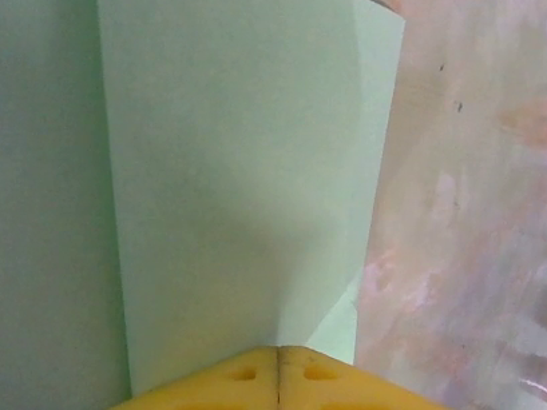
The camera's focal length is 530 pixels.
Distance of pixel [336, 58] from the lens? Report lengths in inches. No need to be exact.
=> 4 in or so.
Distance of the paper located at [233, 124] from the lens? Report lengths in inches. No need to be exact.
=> 3 in or so.
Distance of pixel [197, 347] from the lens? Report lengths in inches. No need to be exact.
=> 3 in or so.
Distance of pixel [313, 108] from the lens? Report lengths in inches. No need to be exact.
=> 4 in or so.
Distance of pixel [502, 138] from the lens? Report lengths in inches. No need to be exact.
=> 7 in or so.
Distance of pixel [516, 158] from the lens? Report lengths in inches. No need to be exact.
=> 7 in or so.
